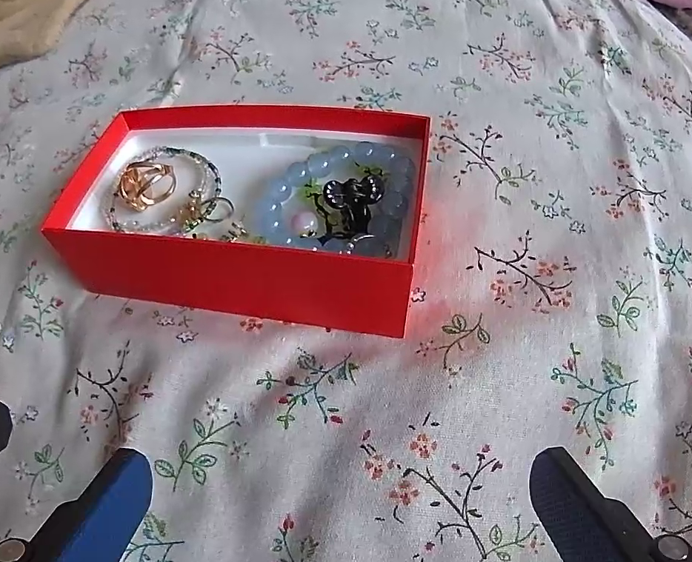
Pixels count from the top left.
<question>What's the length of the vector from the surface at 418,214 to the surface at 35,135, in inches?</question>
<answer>Approximately 13.8 inches</answer>
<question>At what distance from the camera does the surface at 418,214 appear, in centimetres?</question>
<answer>Approximately 17.6 centimetres</answer>
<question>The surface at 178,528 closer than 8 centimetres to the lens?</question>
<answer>No</answer>
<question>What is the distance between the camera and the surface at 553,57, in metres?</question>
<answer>Approximately 0.311 metres</answer>
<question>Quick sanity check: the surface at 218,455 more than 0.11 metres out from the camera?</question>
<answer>Yes</answer>
